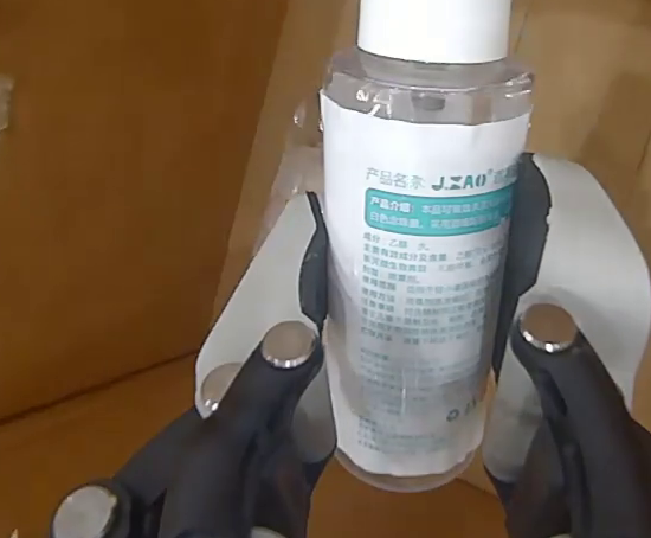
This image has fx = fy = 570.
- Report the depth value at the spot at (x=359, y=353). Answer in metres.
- The camera is 0.111 m from the spot at (x=359, y=353).
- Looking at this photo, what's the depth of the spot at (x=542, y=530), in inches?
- Around 2.9 in.
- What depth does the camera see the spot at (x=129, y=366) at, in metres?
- About 0.270 m from the camera.
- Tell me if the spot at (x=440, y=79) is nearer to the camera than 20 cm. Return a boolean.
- True
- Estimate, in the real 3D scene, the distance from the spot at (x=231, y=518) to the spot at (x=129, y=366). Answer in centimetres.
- Approximately 21.4 cm.
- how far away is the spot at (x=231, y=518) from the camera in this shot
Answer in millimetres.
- Approximately 70 mm.
